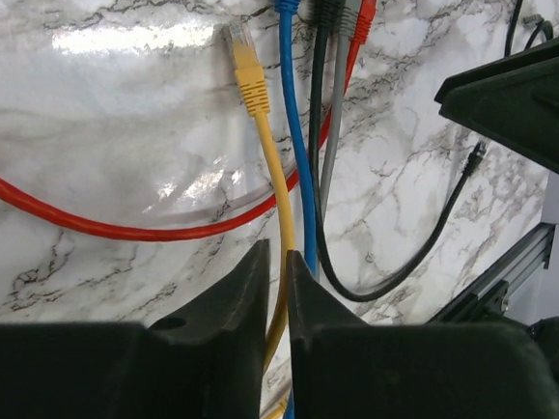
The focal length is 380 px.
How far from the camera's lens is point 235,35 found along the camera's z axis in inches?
7.14

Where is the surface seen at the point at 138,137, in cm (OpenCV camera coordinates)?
(-6.1, -3.1, 16.7)

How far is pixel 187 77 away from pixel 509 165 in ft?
1.475

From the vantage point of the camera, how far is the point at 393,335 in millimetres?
32

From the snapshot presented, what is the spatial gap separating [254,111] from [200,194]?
0.050 metres

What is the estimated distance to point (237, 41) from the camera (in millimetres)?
180

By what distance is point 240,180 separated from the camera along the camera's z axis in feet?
0.680

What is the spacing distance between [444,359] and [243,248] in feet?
0.631

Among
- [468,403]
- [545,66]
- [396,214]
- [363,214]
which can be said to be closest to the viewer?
[468,403]

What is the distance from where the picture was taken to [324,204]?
9.00 inches

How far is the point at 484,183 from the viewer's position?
43.0cm

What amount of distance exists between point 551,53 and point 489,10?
0.223 metres

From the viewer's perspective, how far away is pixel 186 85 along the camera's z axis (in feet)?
0.576

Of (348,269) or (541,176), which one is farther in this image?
(541,176)

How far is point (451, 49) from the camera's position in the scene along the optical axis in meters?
0.318

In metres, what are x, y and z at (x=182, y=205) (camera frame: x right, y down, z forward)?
(-0.047, -0.002, 0.188)

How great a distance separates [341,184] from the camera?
0.263 meters

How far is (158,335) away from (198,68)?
161 mm

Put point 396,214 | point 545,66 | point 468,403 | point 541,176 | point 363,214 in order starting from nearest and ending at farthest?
point 468,403
point 545,66
point 363,214
point 396,214
point 541,176

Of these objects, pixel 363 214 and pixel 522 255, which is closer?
pixel 363 214

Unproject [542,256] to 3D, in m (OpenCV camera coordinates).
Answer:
(0.486, 0.087, 0.675)

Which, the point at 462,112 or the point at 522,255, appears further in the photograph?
the point at 522,255

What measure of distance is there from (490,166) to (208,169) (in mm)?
375
